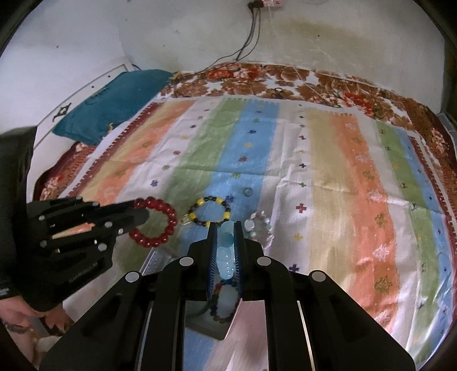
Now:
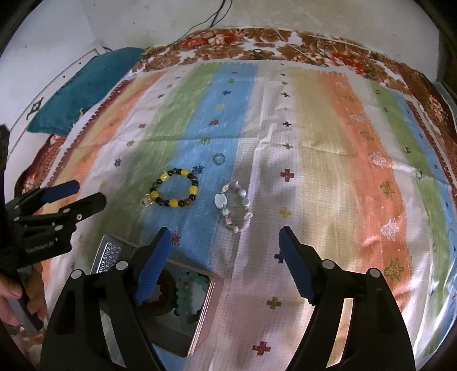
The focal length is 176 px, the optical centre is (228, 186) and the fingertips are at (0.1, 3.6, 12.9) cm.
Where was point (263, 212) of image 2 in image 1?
[282, 235]
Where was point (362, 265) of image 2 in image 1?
[356, 279]
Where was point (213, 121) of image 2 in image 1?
[242, 157]
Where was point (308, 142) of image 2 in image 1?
[319, 182]
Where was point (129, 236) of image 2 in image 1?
[168, 247]
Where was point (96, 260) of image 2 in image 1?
[144, 265]
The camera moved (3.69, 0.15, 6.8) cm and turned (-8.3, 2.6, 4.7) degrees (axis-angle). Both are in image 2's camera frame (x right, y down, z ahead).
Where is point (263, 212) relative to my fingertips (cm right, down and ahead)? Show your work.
Same point in image 1: (282, 235)
Lens distortion: too large to triangulate
Depth by eye: about 22.4 cm
Right of the camera: about 4.7 cm
Down from the camera: about 3.3 cm
From the fingertips = (right, down, depth) - fingertips = (4.7, 3.3, 22.4) - (0.1, 3.6, 12.9) = (4.6, -0.3, 9.5) cm
Would closing now pinch that exact spot? no
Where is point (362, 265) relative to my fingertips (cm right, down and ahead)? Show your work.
Same point in image 1: (356, 279)
Lens distortion: too large to triangulate
Depth by eye: about 16.4 cm
Right of the camera: about 17.7 cm
Down from the camera: about 10.5 cm
From the fingertips = (right, down, depth) - fingertips = (17.7, 10.5, 16.4) - (0.1, 3.6, 12.9) = (17.6, 6.9, 3.5) cm
Would closing now pinch that exact spot? no
